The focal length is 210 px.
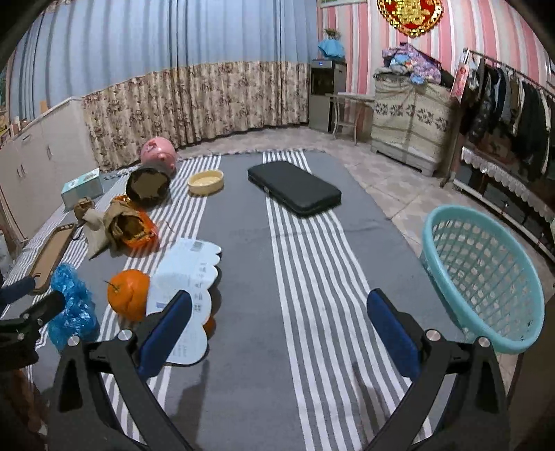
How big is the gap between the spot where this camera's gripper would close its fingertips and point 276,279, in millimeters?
65

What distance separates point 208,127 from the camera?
87.85 inches

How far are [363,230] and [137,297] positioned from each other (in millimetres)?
248

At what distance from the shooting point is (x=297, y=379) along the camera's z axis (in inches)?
4.68

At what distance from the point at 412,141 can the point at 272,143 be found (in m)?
1.44

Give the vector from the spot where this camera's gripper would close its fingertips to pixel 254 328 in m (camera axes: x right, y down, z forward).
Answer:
(-0.020, 0.042, 0.024)

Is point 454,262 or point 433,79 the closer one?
point 454,262

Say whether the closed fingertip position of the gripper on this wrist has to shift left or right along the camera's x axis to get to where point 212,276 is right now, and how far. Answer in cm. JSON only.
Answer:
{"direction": "left", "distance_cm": 5.3}

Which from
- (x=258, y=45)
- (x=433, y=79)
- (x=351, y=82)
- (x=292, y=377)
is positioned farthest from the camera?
(x=351, y=82)

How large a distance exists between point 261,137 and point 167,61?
1447 mm

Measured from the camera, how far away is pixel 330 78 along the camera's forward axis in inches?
85.90

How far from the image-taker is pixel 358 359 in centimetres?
12.7

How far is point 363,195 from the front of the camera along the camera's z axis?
12.50 inches

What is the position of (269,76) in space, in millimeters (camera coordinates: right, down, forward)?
(-118, -1907, 2217)

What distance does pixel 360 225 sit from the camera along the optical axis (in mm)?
256

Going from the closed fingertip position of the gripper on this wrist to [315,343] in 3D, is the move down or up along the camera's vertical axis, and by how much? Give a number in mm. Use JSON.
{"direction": "down", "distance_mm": 50}

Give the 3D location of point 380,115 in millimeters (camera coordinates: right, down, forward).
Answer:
(1010, -1119, 1738)

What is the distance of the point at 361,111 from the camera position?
218.6cm

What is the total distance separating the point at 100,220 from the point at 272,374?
0.30 metres

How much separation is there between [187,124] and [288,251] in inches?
93.53

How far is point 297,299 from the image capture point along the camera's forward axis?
6.86 inches

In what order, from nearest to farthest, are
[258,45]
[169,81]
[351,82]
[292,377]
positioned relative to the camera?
[292,377] → [169,81] → [258,45] → [351,82]

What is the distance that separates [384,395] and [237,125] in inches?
109.17

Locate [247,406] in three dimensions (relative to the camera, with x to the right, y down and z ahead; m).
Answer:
(-0.020, 0.116, 0.101)

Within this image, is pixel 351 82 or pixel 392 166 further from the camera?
pixel 351 82

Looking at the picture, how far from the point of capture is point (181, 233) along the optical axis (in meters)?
0.25

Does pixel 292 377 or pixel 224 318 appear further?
pixel 224 318
